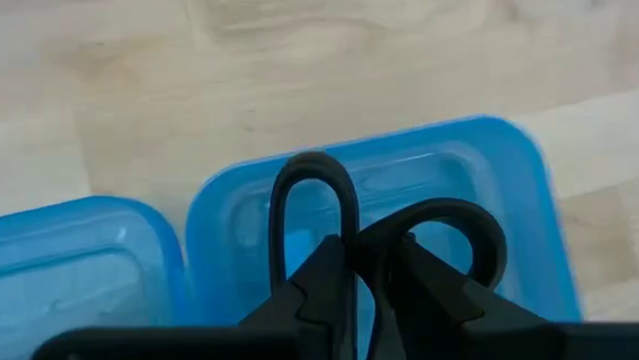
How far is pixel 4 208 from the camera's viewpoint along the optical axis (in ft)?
0.494

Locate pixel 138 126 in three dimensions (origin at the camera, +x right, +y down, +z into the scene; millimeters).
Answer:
(-79, -23, 157)

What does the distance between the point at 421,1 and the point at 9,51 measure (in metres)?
0.185

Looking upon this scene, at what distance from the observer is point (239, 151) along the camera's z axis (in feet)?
0.525

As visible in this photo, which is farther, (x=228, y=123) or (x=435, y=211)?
(x=228, y=123)

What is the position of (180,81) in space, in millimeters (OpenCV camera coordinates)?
(-61, -44, 160)

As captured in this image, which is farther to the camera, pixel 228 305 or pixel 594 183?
pixel 594 183

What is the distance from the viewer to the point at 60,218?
0.477ft

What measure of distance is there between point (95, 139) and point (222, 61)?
64 mm

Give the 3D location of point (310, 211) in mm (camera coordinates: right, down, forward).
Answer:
(-4, 14, 157)

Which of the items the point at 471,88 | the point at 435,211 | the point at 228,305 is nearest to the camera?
the point at 435,211

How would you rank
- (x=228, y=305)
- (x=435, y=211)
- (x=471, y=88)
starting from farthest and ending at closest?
(x=471, y=88)
(x=228, y=305)
(x=435, y=211)

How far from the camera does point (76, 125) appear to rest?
0.155 metres

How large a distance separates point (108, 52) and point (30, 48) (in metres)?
0.032

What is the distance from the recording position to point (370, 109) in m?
0.166

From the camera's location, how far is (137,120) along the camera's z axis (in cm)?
15.8

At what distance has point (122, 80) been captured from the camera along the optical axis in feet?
0.519

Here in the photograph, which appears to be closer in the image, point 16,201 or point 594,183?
point 16,201

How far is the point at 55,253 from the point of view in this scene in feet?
0.479

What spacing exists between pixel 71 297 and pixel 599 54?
0.888 ft

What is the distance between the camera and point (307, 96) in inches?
6.46

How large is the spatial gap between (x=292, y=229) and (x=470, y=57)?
11.9cm

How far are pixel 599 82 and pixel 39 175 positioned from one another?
265 mm
